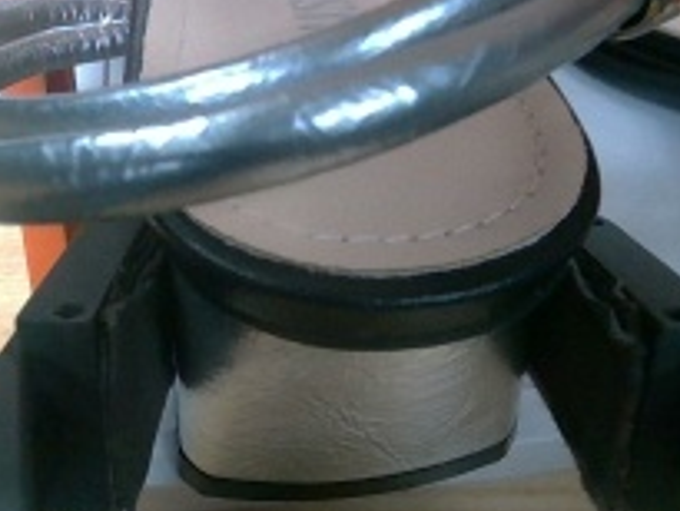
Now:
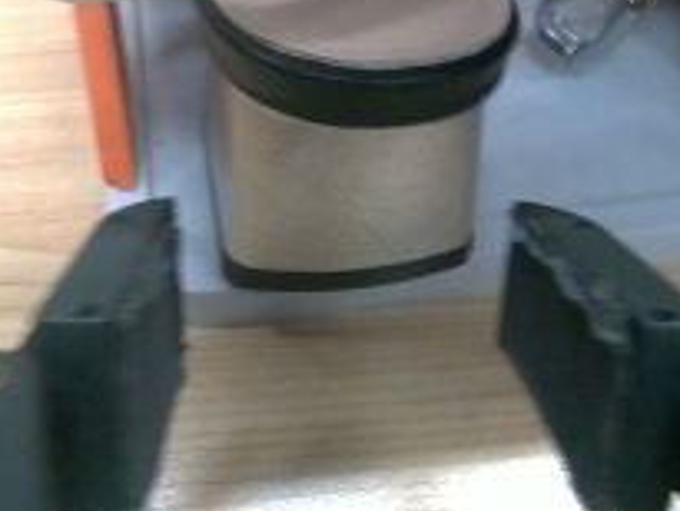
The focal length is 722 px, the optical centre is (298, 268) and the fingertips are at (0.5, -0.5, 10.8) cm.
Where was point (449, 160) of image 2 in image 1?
[479, 368]
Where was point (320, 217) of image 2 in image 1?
[305, 430]
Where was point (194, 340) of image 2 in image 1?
out of view
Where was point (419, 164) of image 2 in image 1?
[438, 377]
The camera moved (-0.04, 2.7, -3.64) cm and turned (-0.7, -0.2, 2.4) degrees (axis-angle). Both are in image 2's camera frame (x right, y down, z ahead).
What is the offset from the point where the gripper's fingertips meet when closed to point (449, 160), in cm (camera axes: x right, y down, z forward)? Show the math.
Match in image 1: (479, 368)
Lens distortion: small
With the camera's turn undone = (479, 368) rotated by (0.7, 0.2, -2.4) degrees = (485, 351)
Shift in y = 351 - 160 = 191 px
Pixels from centre = 351 - 268 = 83 px
Depth = (focal length · move down - pixels from centre · move ahead) / shift = (722 · 2.7 - 83 · (-3.64)) / 191 = (1949.4 - (-302.12)) / 191 = 2251.52 / 191 = 11.8 cm
Right of the camera = (x - centre x) · depth / focal length = (449 - 298) · 11.8 / 722 = 2.5 cm
Down from the camera = (y - centre y) · depth / focal length = (160 - 268) · 11.8 / 722 = -1.8 cm
Offset = (right, down, depth) - fingertips = (2.5, -1.8, 11.8) - (0.5, -0.5, 10.8) = (2.0, -1.3, 1.0) cm
Between the fingers? maybe
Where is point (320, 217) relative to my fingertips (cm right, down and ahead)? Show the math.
Match in image 1: (305, 430)
Lens distortion: small
With the camera's turn undone = (305, 430) rotated by (0.7, 0.2, -2.4) degrees = (314, 420)
Shift in y = 420 - 217 = 203 px
Pixels from centre = 420 - 268 = 152 px
Depth = (focal length · move down - pixels from centre · move ahead) / shift = (722 · 2.7 - 152 · (-3.64)) / 203 = (1949.4 - (-553.28)) / 203 = 2502.68 / 203 = 12.3 cm
Right of the camera = (x - centre x) · depth / focal length = (320 - 298) · 12.3 / 722 = 0.4 cm
Down from the camera = (y - centre y) · depth / focal length = (217 - 268) · 12.3 / 722 = -0.9 cm
Offset = (right, down, depth) - fingertips = (0.4, -0.9, 12.3) - (0.5, -0.5, 10.8) = (-0.1, -0.4, 1.5) cm
Between the fingers? no
